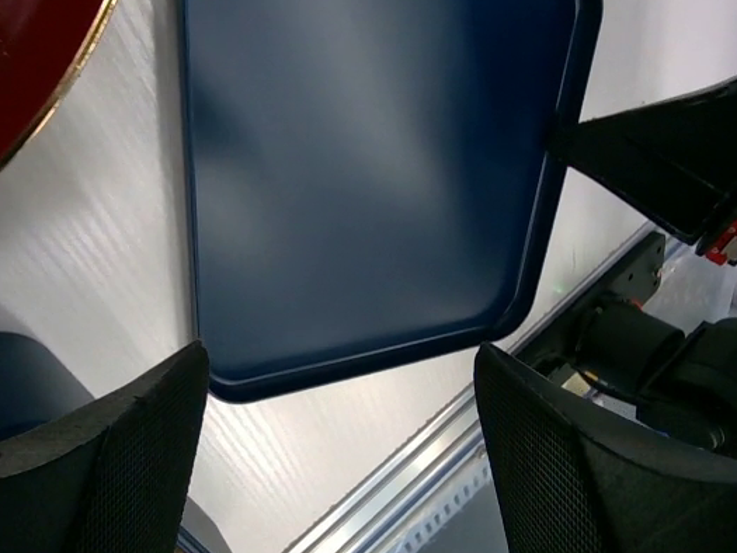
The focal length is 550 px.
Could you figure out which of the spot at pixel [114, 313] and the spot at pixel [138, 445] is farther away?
The spot at pixel [114, 313].
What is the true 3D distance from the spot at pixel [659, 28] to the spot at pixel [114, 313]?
Around 14.2 inches.
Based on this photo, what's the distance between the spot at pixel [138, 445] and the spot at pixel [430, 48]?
Around 8.0 inches.
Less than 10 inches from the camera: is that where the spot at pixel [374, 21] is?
Yes.
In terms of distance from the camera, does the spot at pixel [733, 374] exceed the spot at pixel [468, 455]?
No.
